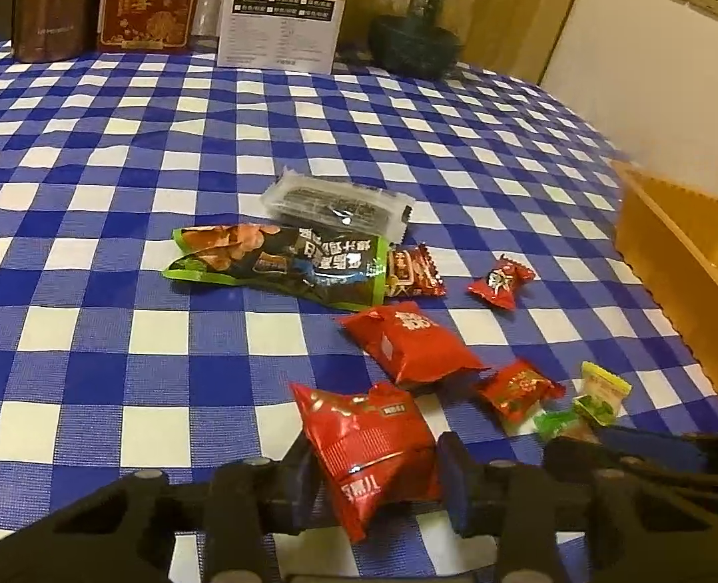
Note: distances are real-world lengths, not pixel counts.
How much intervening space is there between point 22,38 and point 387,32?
0.443 metres

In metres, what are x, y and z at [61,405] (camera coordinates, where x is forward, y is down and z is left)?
(0.172, 0.044, 0.121)

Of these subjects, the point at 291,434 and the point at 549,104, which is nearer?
the point at 291,434

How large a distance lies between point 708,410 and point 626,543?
0.871ft

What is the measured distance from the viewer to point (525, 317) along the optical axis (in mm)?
282

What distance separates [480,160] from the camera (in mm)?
442

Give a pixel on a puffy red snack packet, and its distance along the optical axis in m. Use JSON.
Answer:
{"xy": [372, 446], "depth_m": 0.133}

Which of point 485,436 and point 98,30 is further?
point 98,30

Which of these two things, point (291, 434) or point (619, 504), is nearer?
point (619, 504)

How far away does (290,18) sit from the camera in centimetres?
48.4

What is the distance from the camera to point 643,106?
0.577 m

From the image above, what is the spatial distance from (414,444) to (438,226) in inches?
8.69

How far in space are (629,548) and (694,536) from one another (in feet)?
0.040

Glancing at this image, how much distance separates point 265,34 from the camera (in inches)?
19.40

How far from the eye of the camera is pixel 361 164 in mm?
380

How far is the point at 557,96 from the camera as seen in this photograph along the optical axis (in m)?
0.740

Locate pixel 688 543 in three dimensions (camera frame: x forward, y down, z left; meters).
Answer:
(0.057, 0.038, -0.051)

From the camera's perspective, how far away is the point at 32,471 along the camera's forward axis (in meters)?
0.147
